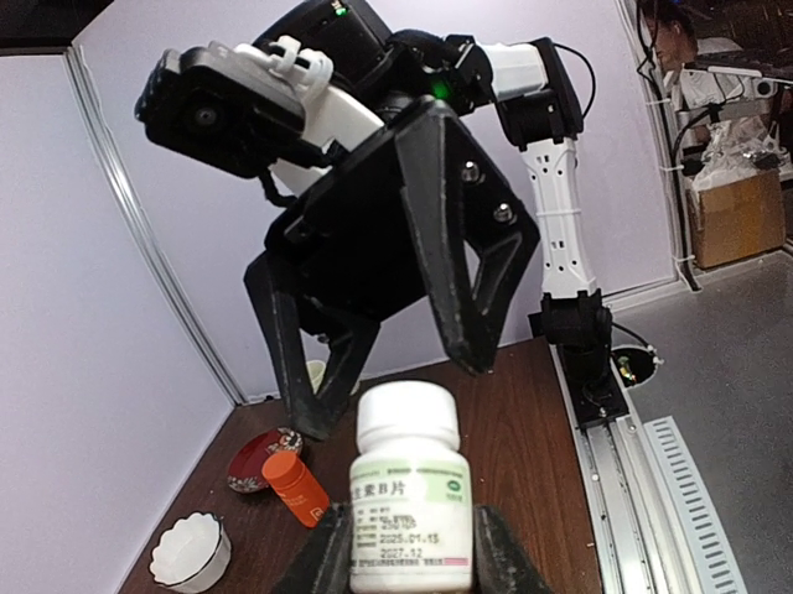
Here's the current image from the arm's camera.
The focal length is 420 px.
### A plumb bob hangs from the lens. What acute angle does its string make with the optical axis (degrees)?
70°

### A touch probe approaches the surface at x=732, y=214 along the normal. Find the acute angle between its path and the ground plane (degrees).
1°

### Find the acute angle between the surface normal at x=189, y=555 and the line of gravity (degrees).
11°

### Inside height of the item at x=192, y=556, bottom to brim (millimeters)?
31 millimeters

